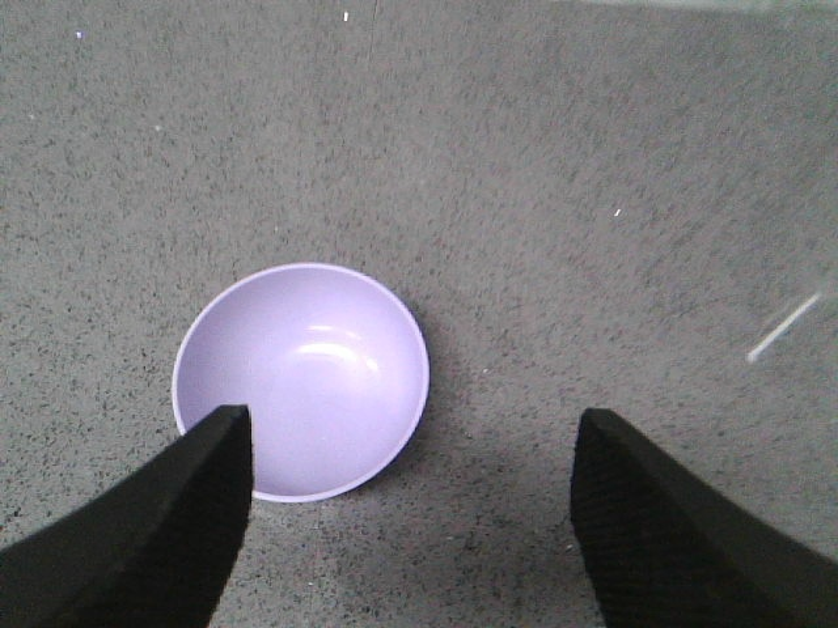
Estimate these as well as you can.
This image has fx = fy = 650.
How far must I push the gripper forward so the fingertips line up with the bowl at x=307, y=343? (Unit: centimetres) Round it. Around 26 cm forward.
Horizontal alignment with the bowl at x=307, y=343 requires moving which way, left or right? I'm going with left.
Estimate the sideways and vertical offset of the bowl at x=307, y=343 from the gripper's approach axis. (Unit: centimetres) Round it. The gripper should go 7 cm left and 10 cm down.
